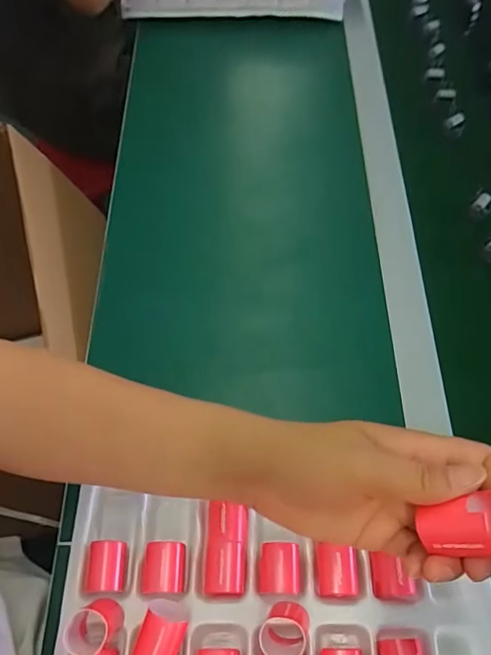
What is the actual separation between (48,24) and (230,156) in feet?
1.230

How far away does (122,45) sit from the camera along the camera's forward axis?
875mm

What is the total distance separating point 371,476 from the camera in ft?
0.722

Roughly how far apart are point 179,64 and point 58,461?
64.9 centimetres

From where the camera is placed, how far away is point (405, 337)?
38.95 inches

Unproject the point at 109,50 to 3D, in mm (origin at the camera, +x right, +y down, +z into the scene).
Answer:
(-221, -437, 902)

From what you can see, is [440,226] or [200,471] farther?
[440,226]

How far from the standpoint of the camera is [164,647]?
28.7 cm

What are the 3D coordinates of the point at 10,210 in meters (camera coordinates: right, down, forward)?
(-0.266, -0.120, 0.586)

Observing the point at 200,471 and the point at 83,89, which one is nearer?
the point at 200,471

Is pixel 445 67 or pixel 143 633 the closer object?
pixel 143 633

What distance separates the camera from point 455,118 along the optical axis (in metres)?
0.640

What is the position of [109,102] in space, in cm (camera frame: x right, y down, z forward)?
(-24.1, -38.0, 95.4)

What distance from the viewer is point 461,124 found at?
2.100 ft

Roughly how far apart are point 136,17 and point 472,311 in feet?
2.033

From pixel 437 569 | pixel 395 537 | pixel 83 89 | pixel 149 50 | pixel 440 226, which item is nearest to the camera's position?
pixel 437 569

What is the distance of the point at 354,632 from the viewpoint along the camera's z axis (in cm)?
31.0

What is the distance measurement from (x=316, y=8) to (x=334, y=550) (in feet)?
2.402

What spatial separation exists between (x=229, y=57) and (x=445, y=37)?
0.306 metres

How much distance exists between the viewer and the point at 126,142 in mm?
842

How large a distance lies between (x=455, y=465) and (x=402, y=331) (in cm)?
79.3

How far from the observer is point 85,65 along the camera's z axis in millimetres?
952

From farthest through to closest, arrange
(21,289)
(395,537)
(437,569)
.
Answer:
(21,289) > (395,537) > (437,569)
